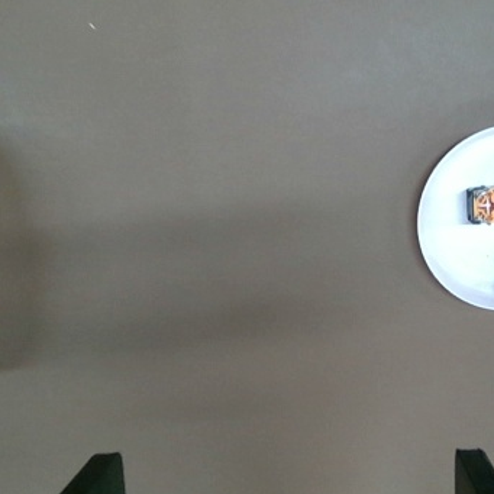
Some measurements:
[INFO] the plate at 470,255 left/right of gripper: Right.
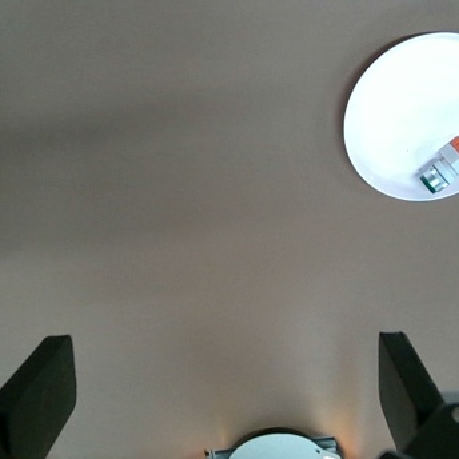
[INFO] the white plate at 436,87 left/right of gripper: Right.
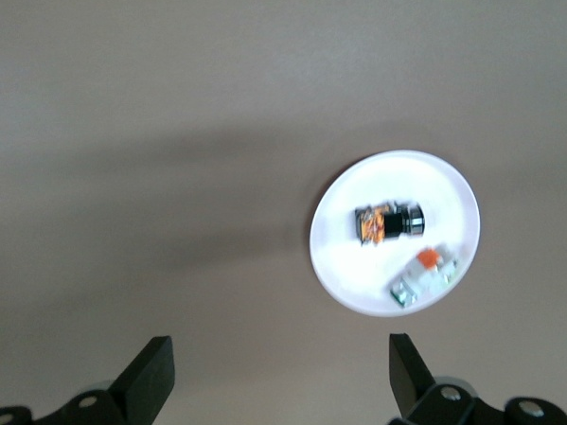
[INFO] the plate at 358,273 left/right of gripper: Right.
